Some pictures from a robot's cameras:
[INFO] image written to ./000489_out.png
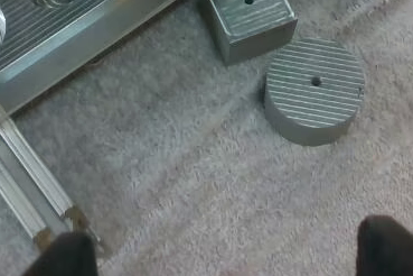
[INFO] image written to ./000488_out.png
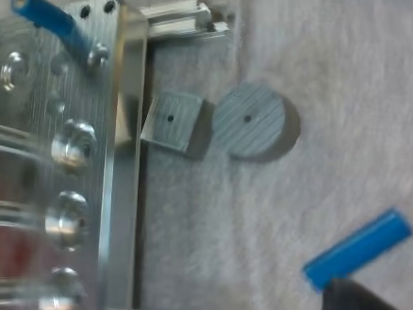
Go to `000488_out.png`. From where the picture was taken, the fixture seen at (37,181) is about 41.8 cm away.
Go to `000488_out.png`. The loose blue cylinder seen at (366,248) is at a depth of 32.7 cm.
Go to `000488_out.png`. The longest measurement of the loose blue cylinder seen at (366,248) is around 6.4 cm.
